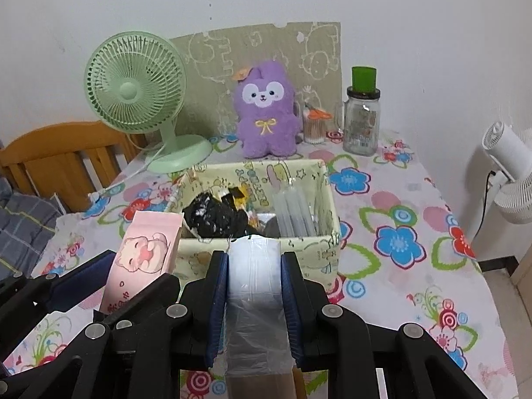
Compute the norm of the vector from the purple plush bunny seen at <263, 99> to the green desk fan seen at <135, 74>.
The direct distance between the purple plush bunny seen at <263, 99> and the green desk fan seen at <135, 74> works out to 0.269 m.

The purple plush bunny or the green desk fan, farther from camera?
For the purple plush bunny versus the green desk fan, the deeper object is the purple plush bunny.

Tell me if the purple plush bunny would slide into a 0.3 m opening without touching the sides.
Yes.

